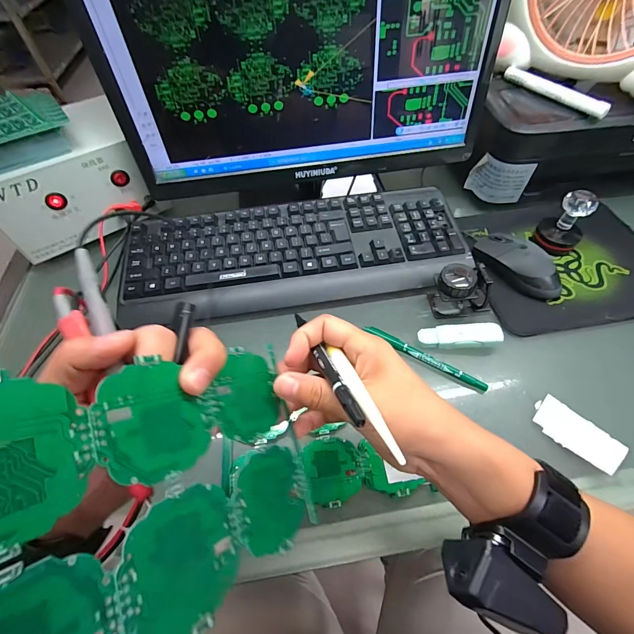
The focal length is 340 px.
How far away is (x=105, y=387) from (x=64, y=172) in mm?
403

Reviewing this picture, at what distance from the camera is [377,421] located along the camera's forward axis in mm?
178

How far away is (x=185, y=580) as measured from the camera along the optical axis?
142 mm

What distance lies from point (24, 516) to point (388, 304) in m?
0.37

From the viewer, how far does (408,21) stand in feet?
1.18

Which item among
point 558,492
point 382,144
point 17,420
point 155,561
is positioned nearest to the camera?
point 17,420

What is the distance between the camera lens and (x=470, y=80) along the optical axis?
1.337ft

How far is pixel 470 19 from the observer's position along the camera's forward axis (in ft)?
1.20

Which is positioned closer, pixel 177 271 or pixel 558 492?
pixel 558 492

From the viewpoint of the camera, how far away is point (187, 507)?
0.15m

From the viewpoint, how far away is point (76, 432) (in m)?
0.13

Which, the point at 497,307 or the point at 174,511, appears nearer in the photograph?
the point at 174,511

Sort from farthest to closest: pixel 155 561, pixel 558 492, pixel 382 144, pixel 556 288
1. pixel 382 144
2. pixel 556 288
3. pixel 558 492
4. pixel 155 561

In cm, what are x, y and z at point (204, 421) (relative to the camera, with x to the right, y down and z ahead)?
(-5.8, 5.4, 17.4)

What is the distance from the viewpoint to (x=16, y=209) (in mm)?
405

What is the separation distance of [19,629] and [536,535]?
0.24 meters

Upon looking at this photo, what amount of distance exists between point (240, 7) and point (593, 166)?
19.41 inches

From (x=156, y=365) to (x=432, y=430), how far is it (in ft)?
0.52

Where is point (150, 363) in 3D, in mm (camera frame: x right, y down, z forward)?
(-80, 22, 161)

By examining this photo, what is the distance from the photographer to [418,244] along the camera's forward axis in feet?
1.41

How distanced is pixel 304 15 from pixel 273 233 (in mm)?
224

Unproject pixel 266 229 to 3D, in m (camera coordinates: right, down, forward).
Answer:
(-0.067, -0.115, 0.442)
